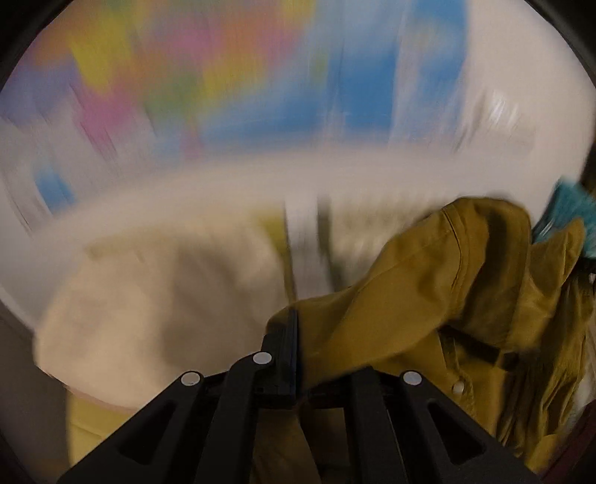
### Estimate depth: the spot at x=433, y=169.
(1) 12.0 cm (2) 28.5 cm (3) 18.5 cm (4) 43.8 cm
2

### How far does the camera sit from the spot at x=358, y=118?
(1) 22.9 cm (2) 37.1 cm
1

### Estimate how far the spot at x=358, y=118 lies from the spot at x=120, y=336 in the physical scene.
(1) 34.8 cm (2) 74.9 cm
1

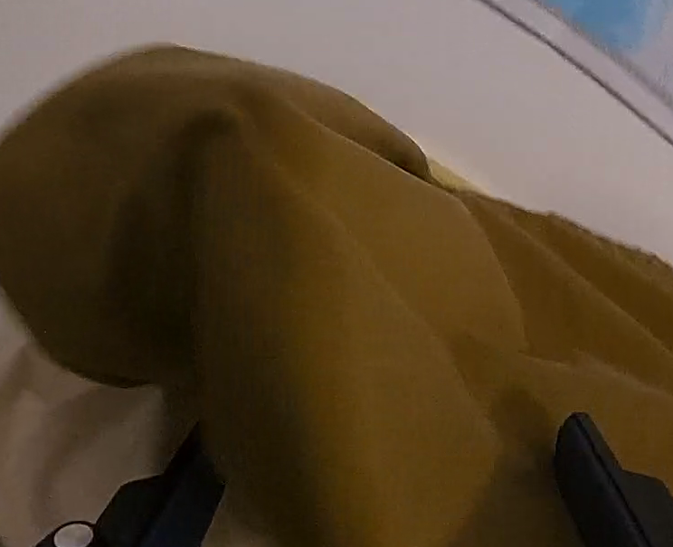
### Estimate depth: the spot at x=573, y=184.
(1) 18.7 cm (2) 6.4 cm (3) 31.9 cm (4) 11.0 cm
3

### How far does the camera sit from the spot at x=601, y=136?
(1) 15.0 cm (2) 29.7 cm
2

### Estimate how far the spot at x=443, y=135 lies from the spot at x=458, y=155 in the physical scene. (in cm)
1.5 cm

